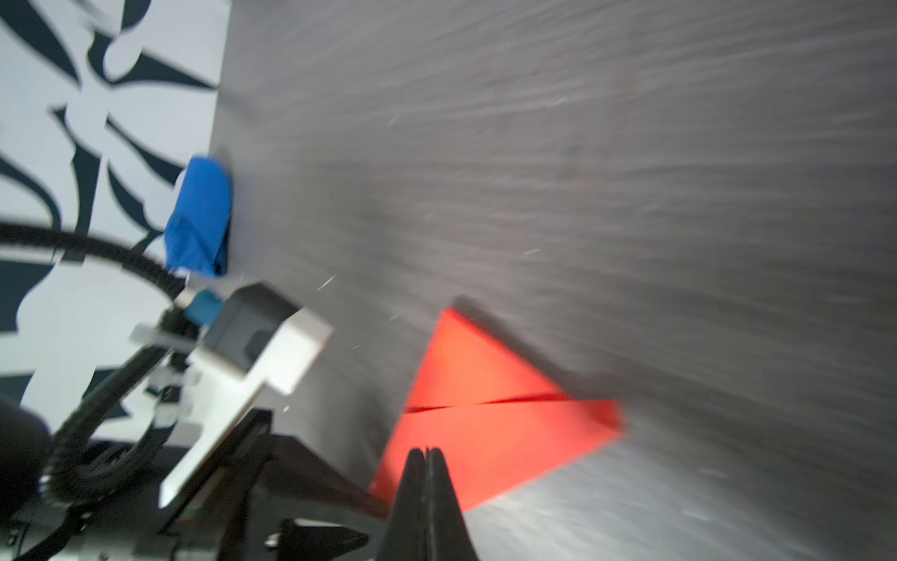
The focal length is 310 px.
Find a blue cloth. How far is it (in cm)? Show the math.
Position in the image: (201, 217)
Endpoints: (194, 270), (202, 157)
Size in the image = √((202 − 194)² + (270 − 157)²) = 113 px
Physical size ≈ 14.8 cm
Distance = focal length × physical size ÷ size in the image = 310 × 14.8 ÷ 113 = 40.6 cm
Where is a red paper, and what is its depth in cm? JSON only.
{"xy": [484, 407], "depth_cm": 14.3}
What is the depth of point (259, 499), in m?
0.14
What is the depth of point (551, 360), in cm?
13.0
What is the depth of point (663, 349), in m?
0.11
